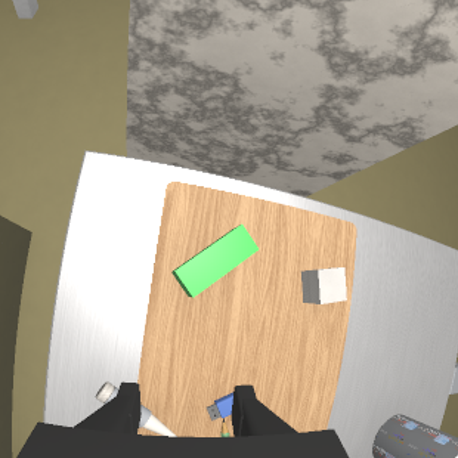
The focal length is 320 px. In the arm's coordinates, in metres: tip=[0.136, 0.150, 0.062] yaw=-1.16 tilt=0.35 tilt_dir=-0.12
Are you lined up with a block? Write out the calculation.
Block: at (214, 260)
Going straight down, the gripper lands at: (160, 348)
Gap right in the picture ≈ 0.039 m
Gap up in the picture ≈ 0.074 m
Picture right, in the arm's axes = (cos(yaw), sin(yaw)) = (cos(-1.16), sin(-1.16)) = (0.399, -0.917)
Picture up, in the arm's axes = (-sin(yaw), cos(yaw)) = (0.917, 0.399)
Move = gap right × picture right + gap up × picture up = 0.039 × (0.399, -0.917) + 0.074 × (0.917, 0.399) = (0.083, -0.006) m
Goal = tip + move = (0.136, 0.150) + (0.083, -0.006) = (0.219, 0.144) m
Distance to move = √(0.083² + (-0.006)²) = 0.083 m
Lined up (within 0.02 m)? 0.083 ≥ 0.02, so no
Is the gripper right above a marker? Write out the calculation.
Marker: at (147, 415)
Going straight down, the gripper lands at: (160, 348)
Gap right in the picture ≈ -0.012 m
Gap up in the picture ≈ -0.056 m
Picture right, in the arm's axes = (cos(yaw), sin(yaw)) = (cos(-1.16), sin(-1.16)) = (0.399, -0.917)
Picture up, in the arm's axes = (-sin(yaw), cos(yaw)) = (0.917, 0.399)
Move = gap right × picture right + gap up × picture up = -0.012 × (0.399, -0.917) + (-0.056) × (0.917, 0.399) = (-0.056, -0.011) m
Goal = tip + move = (0.136, 0.150) + (-0.056, -0.011) = (0.080, 0.139) m
Distance to move = √((-0.056)² + (-0.011)²) = 0.057 m
Lined up (within 0.02 m)? 0.057 ≥ 0.02, so no
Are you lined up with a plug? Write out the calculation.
Plug: at (220, 407)
Going straight down, the gripper lands at: (160, 348)
Gap right in the picture ≈ 0.052 m
Gap up in the picture ≈ -0.053 m
Picture right, in the arm's axes = (cos(yaw), sin(yaw)) = (cos(-1.16), sin(-1.16)) = (0.399, -0.917)
Picture up, in the arm's axes = (-sin(yaw), cos(yaw)) = (0.917, 0.399)
Move = gap right × picture right + gap up × picture up = 0.052 × (0.399, -0.917) + (-0.053) × (0.917, 0.399) = (-0.028, -0.069) m
Goal = tip + move = (0.136, 0.150) + (-0.028, -0.069) = (0.108, 0.081) m
Distance to move = √((-0.028)² + (-0.069)²) = 0.074 m
Lined up (within 0.02 m)? 0.074 ≥ 0.02, so no
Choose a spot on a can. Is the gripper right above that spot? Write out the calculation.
Can: at (424, 455)
Going straight down, the gripper lands at: (160, 348)
Gap right in the picture ≈ 0.257 m
Gap up in the picture ≈ -0.119 m
Picture right, in the arm's axes = (cos(yaw), sin(yaw)) = (cos(-1.16), sin(-1.16)) = (0.399, -0.917)
Picture up, in the arm's axes = (-sin(yaw), cos(yaw)) = (0.917, 0.399)
Move = gap right × picture right + gap up × picture up = 0.257 × (0.399, -0.917) + (-0.119) × (0.917, 0.399) = (-0.007, -0.283) m
Goal = tip + move = (0.136, 0.150) + (-0.007, -0.283) = (0.129, -0.133) m
Distance to move = √((-0.007)² + (-0.283)²) = 0.283 m
Lined up (within 0.02 m)? 0.283 ≥ 0.02, so no
